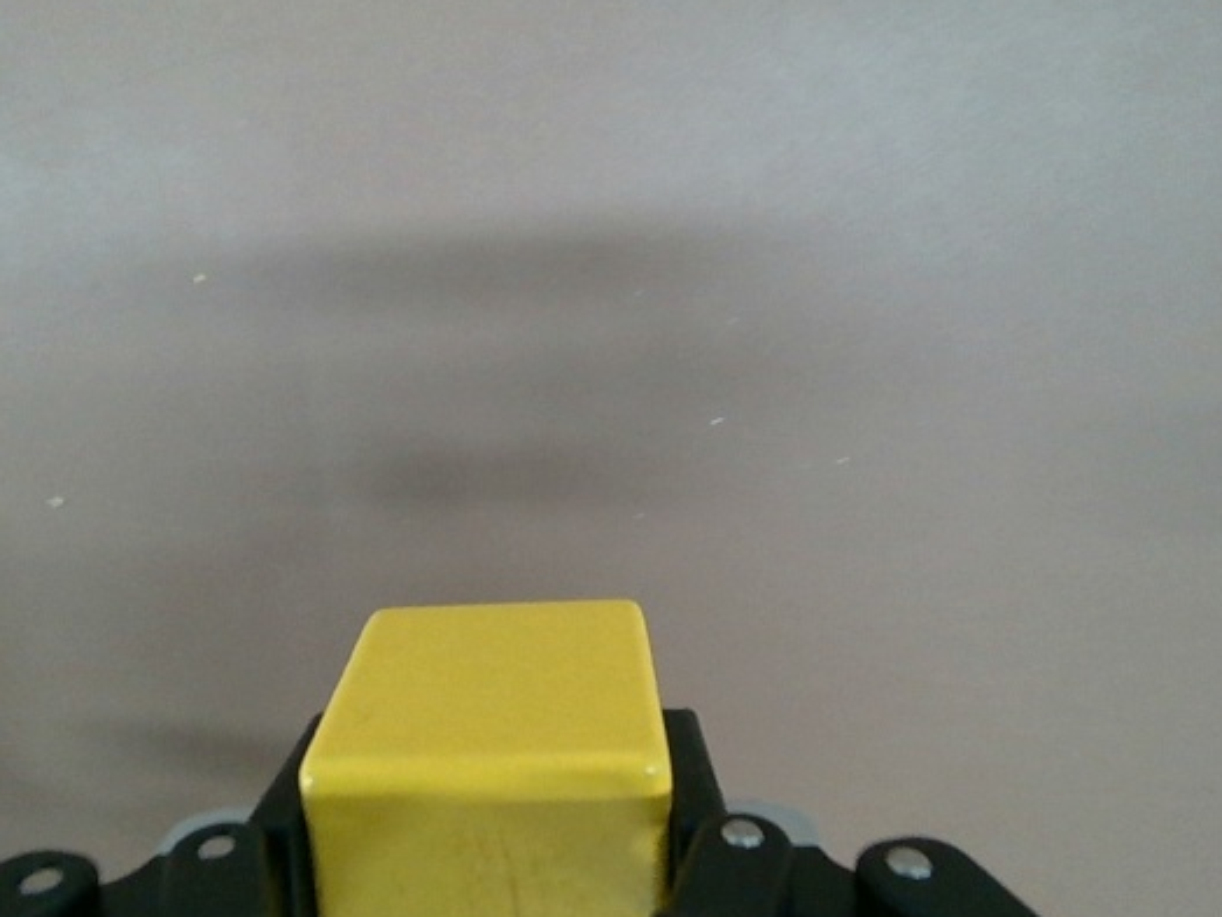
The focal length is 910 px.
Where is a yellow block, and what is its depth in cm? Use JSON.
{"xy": [488, 771], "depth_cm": 12.1}
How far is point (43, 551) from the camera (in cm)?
49.3
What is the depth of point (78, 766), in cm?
52.6
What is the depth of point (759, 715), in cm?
44.8
